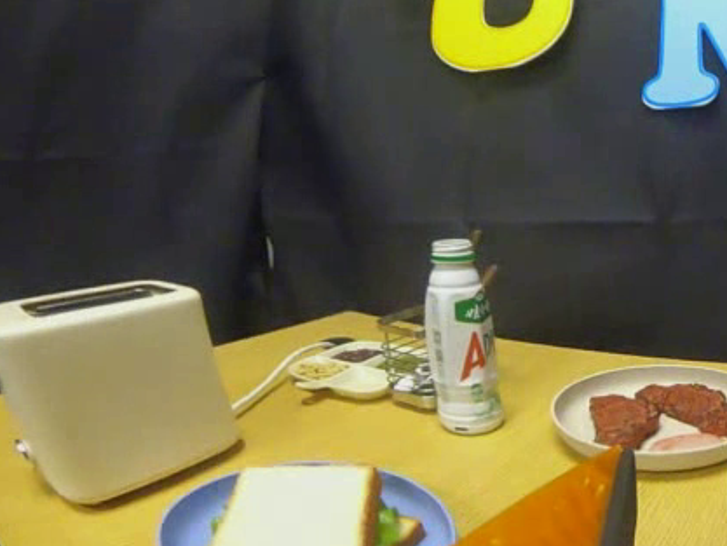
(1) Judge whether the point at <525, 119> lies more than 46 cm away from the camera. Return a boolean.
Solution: true
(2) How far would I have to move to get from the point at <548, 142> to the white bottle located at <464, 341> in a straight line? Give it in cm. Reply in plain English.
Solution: Around 45.2 cm.
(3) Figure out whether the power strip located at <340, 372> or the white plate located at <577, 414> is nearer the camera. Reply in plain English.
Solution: Closer: the white plate
